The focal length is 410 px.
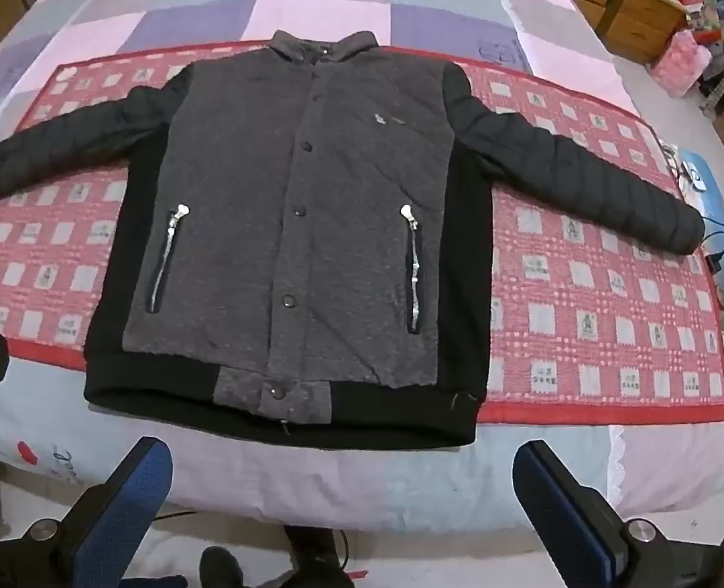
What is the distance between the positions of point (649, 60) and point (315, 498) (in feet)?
8.921

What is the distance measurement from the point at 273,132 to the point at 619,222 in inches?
21.95

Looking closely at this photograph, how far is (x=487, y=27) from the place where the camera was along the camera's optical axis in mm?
857

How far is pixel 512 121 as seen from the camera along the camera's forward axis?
601 millimetres

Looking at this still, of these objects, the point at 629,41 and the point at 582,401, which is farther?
the point at 629,41

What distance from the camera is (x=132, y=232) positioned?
1.594 ft

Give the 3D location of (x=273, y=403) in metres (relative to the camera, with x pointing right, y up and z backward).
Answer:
(-0.090, -0.111, -0.402)

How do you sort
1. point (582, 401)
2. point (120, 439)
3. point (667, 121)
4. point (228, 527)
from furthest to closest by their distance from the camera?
point (667, 121), point (228, 527), point (582, 401), point (120, 439)

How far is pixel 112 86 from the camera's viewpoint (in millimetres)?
653

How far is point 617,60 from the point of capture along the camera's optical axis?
5.665 feet

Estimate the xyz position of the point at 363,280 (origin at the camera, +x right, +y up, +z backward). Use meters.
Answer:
(0.001, 0.015, -0.477)

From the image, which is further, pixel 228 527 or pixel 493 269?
pixel 228 527

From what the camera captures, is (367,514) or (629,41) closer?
(367,514)

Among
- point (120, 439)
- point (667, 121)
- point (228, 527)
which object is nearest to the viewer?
point (120, 439)

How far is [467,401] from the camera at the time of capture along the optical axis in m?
0.430

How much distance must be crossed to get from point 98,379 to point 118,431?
64 mm

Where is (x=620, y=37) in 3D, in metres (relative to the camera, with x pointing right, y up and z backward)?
(1.421, 1.438, -1.608)

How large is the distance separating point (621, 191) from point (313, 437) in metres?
0.597

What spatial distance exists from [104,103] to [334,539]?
38.66 inches

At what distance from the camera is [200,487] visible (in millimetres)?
393

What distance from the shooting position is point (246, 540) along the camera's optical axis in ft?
2.500

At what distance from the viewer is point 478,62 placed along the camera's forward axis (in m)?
0.774

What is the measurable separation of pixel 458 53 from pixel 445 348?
70.0 cm
